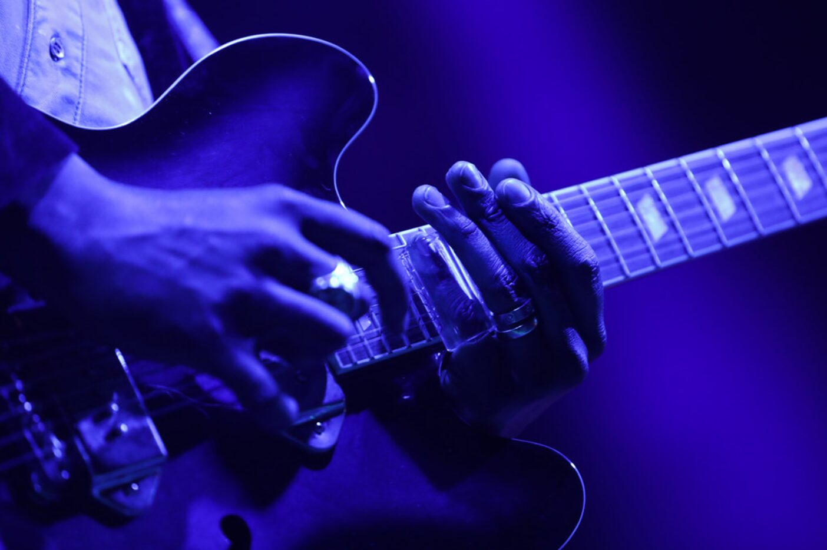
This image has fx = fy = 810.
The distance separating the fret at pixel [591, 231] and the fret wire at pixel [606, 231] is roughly 8 mm.
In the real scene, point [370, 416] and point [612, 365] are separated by 254 mm, point to point.
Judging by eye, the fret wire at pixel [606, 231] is 398 mm from the camera.
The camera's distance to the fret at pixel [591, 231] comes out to 396 mm.
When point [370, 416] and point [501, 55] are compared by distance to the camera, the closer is point [370, 416].
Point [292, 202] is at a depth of 282 mm.
